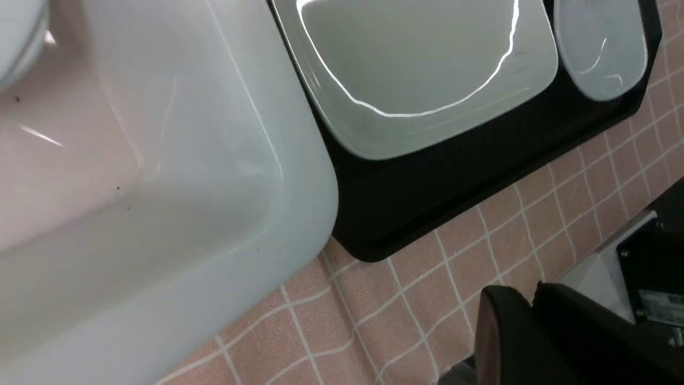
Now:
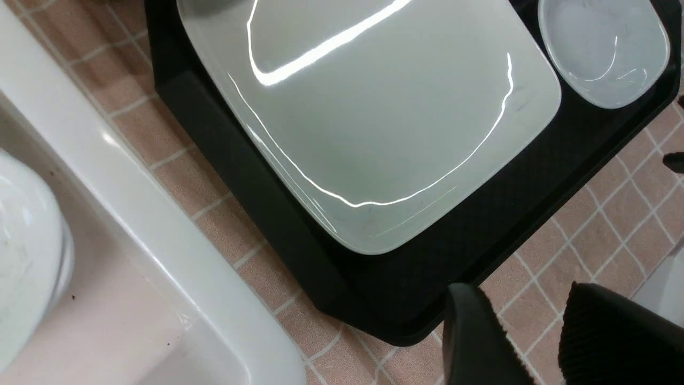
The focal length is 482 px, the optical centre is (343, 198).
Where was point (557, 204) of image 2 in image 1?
[523, 172]
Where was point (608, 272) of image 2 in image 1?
[548, 249]
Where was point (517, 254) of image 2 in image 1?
[479, 208]
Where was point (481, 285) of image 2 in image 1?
[441, 227]
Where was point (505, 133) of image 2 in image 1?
[500, 88]
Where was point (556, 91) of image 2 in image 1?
[554, 63]
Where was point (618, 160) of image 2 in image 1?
[578, 152]
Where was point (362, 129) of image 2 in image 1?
[375, 33]
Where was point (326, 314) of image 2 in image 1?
hidden
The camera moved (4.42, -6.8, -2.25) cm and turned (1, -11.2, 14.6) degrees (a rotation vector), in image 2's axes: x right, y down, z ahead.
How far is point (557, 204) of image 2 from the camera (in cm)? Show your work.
Same point in image 1: (523, 172)
Lens distortion: small
With the camera's turn undone = (523, 172) rotated by (-1, 11.2, -14.6) degrees = (626, 117)
Shift in y = 117 - 204 = -87 px
Pixels from centre = 117 - 198 = -81 px
Depth = (focal length * move down - pixels from centre * move ahead) / shift = (482 * (-6.8) - (-81) * (-2.25)) / (-87) = (-3277.6 - 182.25) / (-87) = -3459.85 / (-87) = 39.8 cm
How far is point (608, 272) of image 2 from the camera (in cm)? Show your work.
Same point in image 1: (548, 249)
Lens distortion: small
With the camera's turn undone = (548, 249) rotated by (-1, 11.2, -14.6) degrees = (679, 191)
Shift in y = 191 - 272 = -81 px
Pixels from centre = 191 - 198 = -7 px
Depth = (focal length * move down - pixels from centre * move ahead) / shift = (482 * (-6.8) - (-7) * (-2.25)) / (-81) = (-3277.6 - 15.75) / (-81) = -3293.35 / (-81) = 40.7 cm
